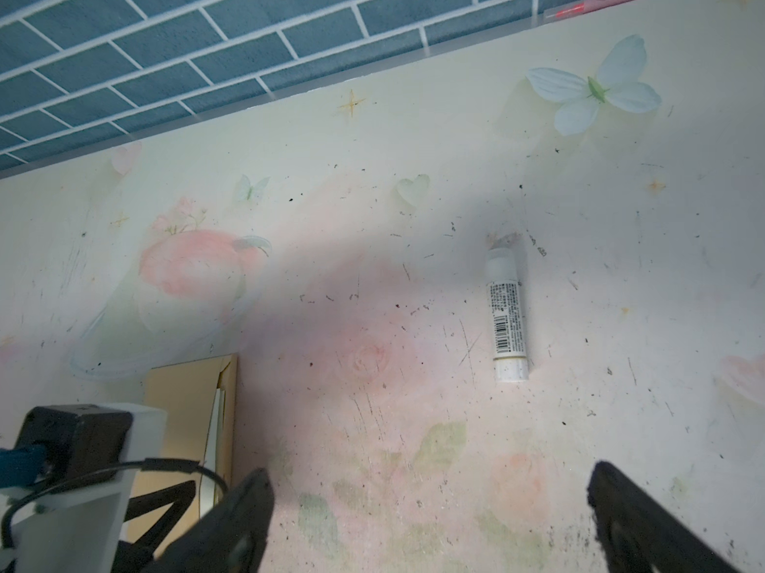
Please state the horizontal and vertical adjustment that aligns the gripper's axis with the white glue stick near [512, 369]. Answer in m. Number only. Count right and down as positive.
(0.064, 0.066)

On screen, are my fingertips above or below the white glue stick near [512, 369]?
below

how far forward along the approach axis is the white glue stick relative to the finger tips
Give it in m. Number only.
0.129

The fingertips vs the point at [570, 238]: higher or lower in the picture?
lower

